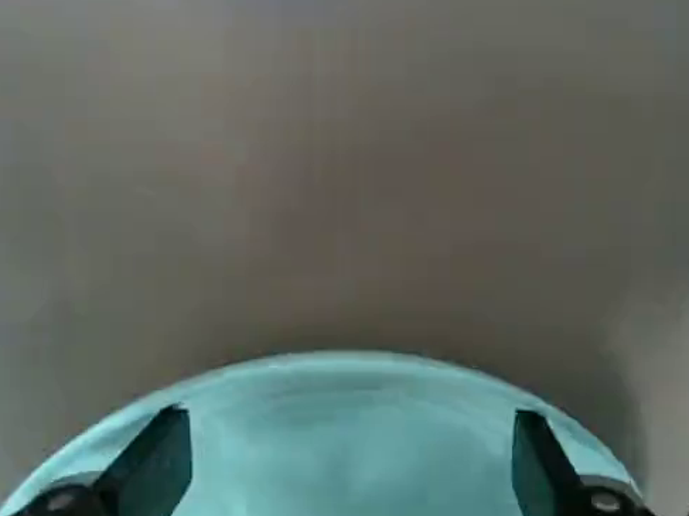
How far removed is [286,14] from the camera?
0.116 m

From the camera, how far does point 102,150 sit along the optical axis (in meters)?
0.125

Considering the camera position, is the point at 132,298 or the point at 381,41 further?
the point at 132,298

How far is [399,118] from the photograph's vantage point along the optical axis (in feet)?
0.413

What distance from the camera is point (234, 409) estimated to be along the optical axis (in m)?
0.153

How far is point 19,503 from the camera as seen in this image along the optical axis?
0.144m

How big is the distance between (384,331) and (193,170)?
0.211 ft

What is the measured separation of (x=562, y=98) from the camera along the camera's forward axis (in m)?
0.127

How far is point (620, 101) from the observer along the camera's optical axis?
0.128m

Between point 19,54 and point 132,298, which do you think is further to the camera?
point 132,298

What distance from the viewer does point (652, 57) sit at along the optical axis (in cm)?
12.4

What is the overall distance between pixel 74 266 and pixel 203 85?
54mm

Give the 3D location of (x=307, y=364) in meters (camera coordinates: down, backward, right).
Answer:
(0.027, -0.143, -0.009)

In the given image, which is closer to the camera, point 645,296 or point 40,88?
point 40,88

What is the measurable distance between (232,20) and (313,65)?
1.9 centimetres

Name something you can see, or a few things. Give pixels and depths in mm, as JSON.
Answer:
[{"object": "plate", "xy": [354, 436], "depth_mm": 158}]

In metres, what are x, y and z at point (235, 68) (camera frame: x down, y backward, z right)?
(-0.041, -0.120, -0.024)

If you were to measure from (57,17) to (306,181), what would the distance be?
0.199 ft
